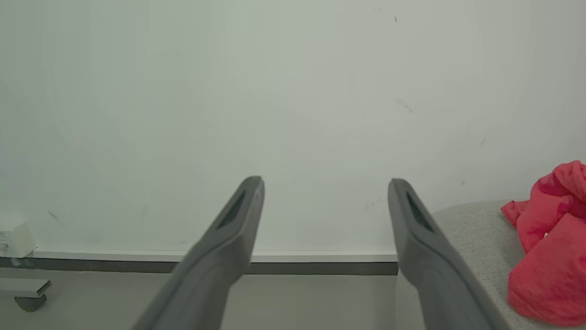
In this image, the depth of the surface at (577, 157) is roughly 57.9 cm.
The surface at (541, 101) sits 55.6 cm from the camera.
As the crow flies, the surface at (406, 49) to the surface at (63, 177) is 85.9 cm.
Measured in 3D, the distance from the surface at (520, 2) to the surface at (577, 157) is 34.0 cm.
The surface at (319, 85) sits 62.9 cm from the camera.
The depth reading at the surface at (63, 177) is 83.9 cm.
